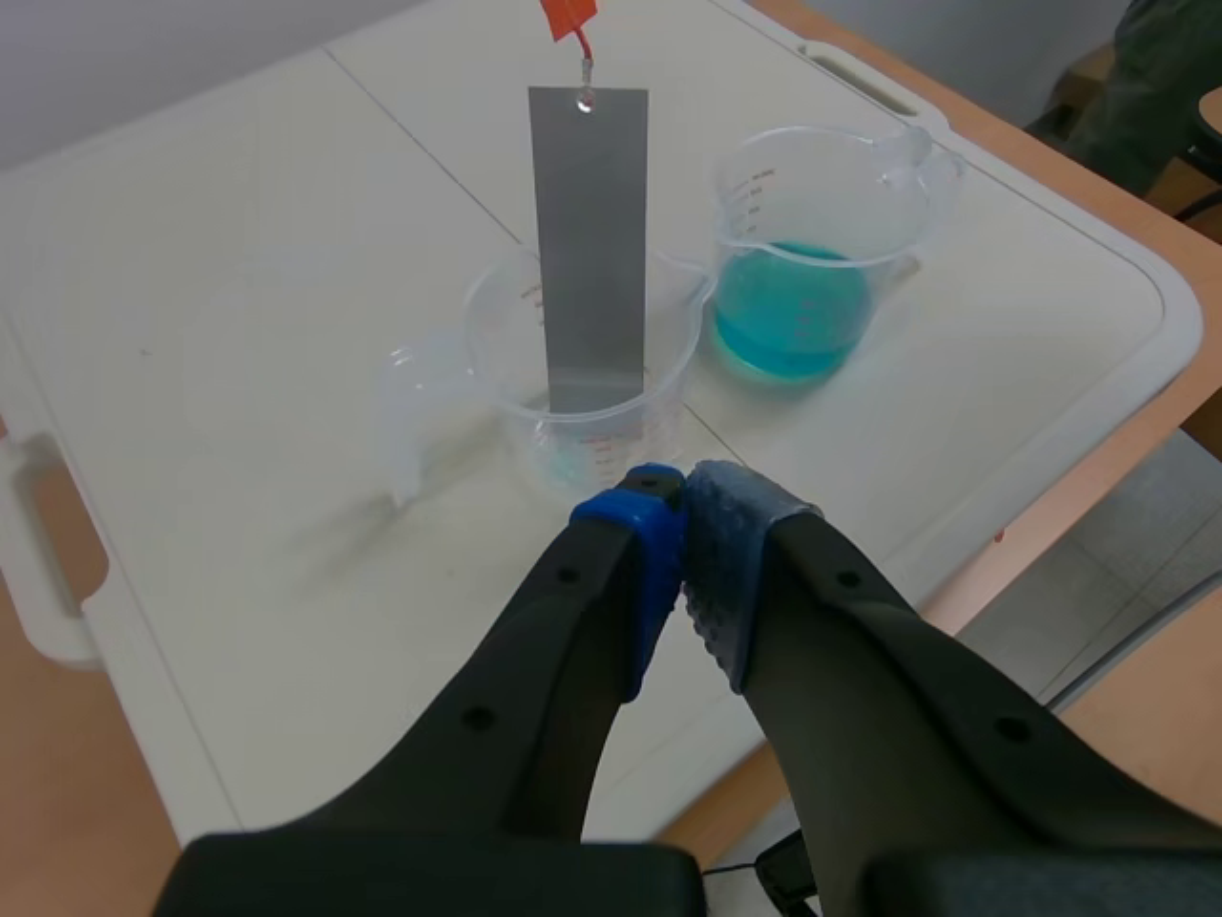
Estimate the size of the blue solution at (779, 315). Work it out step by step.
Real span ≈ 7.3 cm
Endpoints: (716, 303), (862, 332)
Apparent span = √((862 − 716)² + (332 − 303)²) = 149 px
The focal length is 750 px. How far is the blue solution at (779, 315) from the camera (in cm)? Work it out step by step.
Depth = focal length × real span ÷ apparent span = 750 × 7.3 ÷ 149 = 36.7 cm
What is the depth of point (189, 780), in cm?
28.0
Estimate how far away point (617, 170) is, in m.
0.286
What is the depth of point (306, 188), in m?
0.455
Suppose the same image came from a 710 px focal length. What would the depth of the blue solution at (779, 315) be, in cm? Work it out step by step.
Depth = focal length × real span ÷ apparent span = 710 × 7.3 ÷ 149 = 34.8 cm
